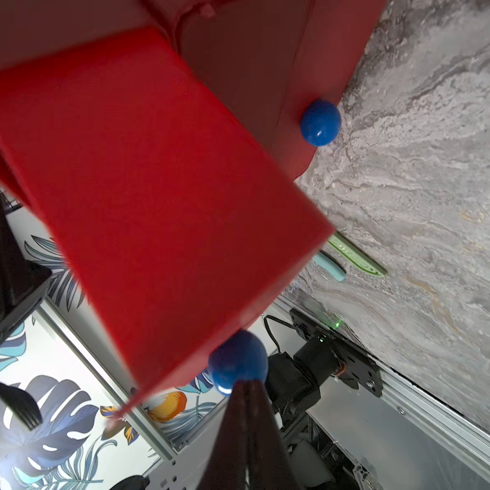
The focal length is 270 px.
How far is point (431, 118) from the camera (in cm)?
18.4
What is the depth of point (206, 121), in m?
0.084
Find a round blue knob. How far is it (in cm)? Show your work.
Pixel: (321, 121)
Opposite edges: (304, 112), (337, 134)
Apparent size = √((337 − 304)² + (134 − 112)²) = 40 px
Actual size ≈ 3.0 cm
Distance = focal length × actual size ÷ apparent size = 270 × 3.0 ÷ 40 = 20.2 cm
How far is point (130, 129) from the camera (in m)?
0.079
